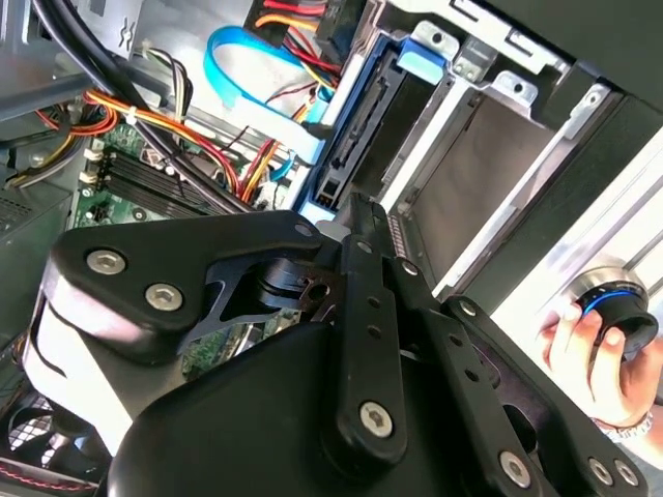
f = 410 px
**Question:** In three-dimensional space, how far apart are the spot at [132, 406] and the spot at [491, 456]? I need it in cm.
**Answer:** ~5.8 cm

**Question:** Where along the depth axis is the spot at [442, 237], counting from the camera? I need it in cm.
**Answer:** ~25.7 cm

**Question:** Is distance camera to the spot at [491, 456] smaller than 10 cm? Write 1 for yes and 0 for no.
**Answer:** 1

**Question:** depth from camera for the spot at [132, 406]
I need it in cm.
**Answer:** ~6.4 cm

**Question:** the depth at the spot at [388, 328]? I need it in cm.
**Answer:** ~8.7 cm

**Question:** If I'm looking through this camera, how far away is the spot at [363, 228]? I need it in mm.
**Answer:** ~140 mm

